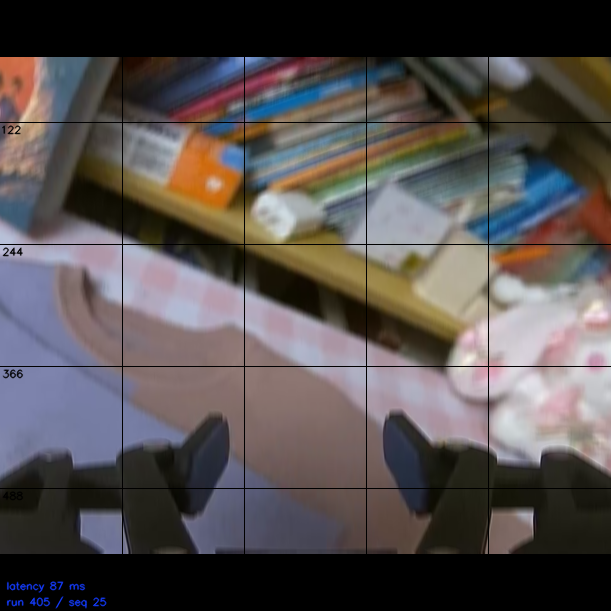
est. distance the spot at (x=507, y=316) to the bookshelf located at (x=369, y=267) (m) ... 0.141
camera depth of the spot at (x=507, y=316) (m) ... 0.413
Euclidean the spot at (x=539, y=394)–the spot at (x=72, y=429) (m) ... 0.368
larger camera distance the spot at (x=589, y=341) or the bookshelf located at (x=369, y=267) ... bookshelf located at (x=369, y=267)
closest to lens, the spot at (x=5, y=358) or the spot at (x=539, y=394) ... spot at (x=5, y=358)
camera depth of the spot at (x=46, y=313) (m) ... 0.259
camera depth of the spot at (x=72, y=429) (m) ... 0.217
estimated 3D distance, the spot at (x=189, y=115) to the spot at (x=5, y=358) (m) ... 0.271
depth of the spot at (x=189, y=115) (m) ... 0.393
